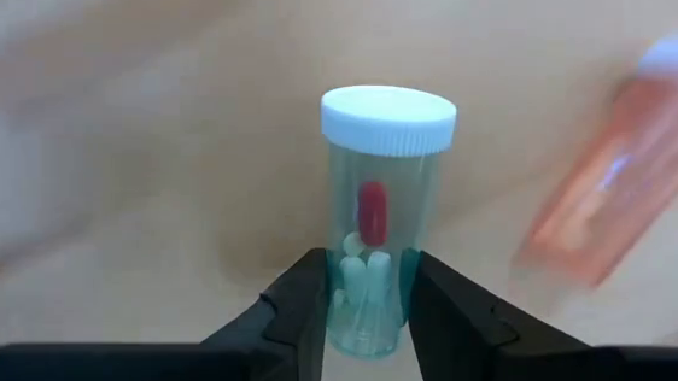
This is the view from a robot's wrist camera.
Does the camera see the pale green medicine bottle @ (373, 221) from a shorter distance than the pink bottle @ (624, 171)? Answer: yes
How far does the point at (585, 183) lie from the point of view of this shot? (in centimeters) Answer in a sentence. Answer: From where the picture was taken, the point at (585, 183) is about 13.1 cm away.
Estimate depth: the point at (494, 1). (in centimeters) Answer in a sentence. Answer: In camera coordinates, the point at (494, 1) has a depth of 10.6 cm.
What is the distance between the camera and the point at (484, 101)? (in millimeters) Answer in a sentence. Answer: The point at (484, 101) is at a depth of 116 mm.
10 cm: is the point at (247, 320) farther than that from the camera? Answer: no
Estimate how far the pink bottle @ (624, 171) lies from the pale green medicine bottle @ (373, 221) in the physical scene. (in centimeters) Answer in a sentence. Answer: The distance from the pale green medicine bottle @ (373, 221) to the pink bottle @ (624, 171) is 10.2 cm.
